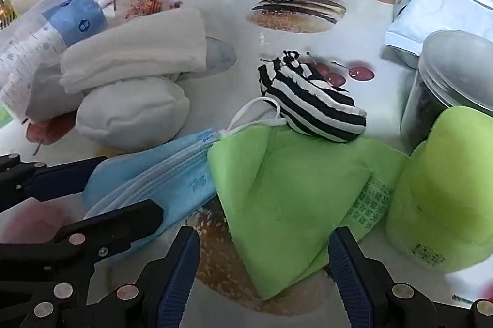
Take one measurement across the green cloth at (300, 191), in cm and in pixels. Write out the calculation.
True size ~ 8.5 cm
Endpoints: (228, 227), (390, 147)
Size in the image = sqrt((390 - 228)**2 + (227 - 147)**2) = 181 px
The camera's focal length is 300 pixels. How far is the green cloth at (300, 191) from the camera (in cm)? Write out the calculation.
Depth = focal length * true size / size in the image = 300 * 8.5 / 181 = 14.1 cm
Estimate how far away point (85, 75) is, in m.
0.16
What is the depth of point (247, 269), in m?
0.13
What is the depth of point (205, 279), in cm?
13.3
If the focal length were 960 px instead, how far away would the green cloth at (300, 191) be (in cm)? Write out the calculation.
Depth = focal length * true size / size in the image = 960 * 8.5 / 181 = 45.1 cm
